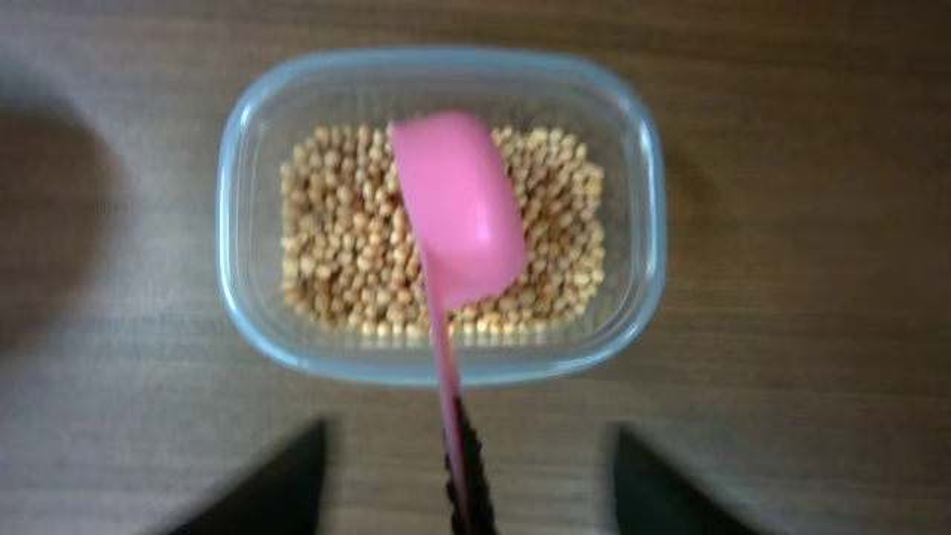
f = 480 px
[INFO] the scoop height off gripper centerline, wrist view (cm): up by 2.6
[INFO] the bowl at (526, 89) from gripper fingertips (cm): 13.8
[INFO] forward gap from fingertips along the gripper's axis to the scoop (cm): 7.6
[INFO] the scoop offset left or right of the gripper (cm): left by 0.3
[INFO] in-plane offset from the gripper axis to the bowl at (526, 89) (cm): right by 2.1; up by 5.6
